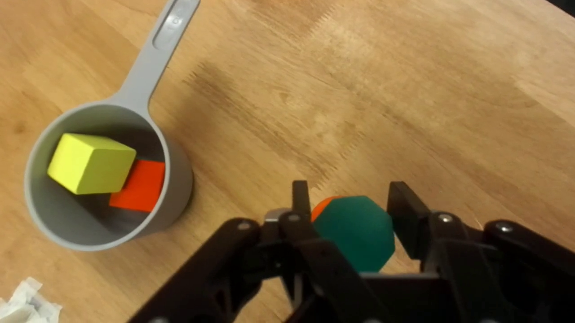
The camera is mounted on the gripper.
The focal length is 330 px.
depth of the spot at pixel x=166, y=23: 206 mm
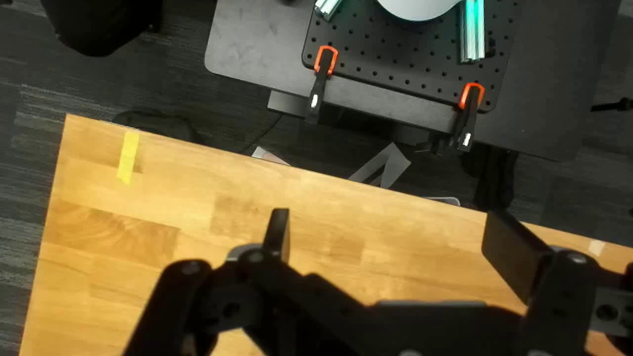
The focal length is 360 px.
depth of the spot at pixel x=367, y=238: 634 mm
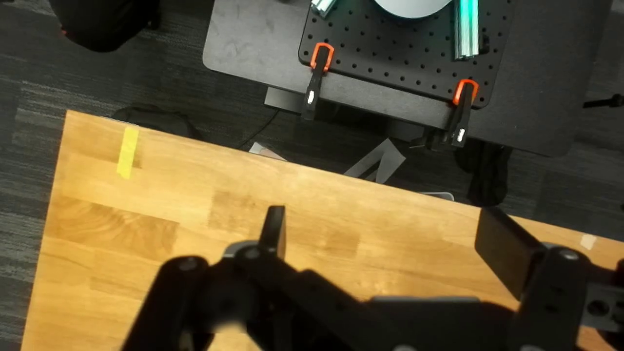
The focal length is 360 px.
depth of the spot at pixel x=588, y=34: 626 mm
